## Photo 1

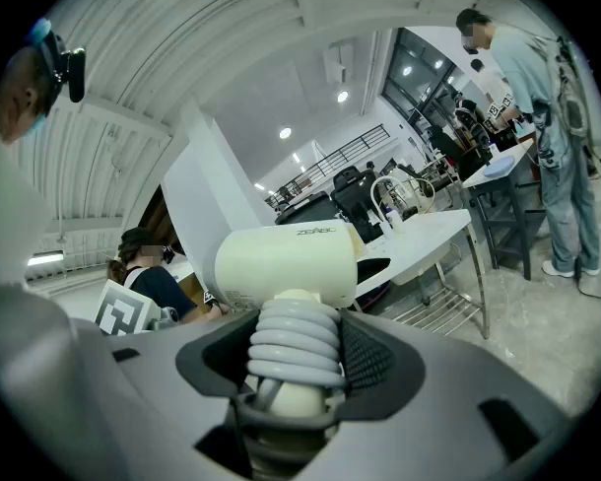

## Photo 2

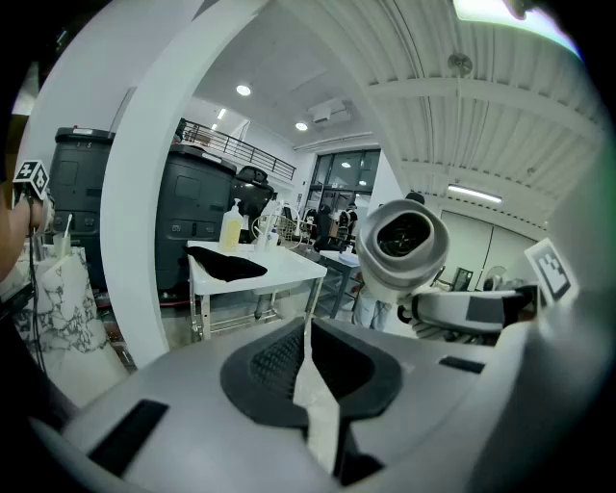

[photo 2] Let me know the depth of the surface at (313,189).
approximately 692 centimetres
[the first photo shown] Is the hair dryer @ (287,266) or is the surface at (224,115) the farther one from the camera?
the surface at (224,115)
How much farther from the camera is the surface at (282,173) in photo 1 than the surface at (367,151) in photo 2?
139 centimetres
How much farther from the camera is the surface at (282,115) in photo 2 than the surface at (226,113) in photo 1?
110 centimetres
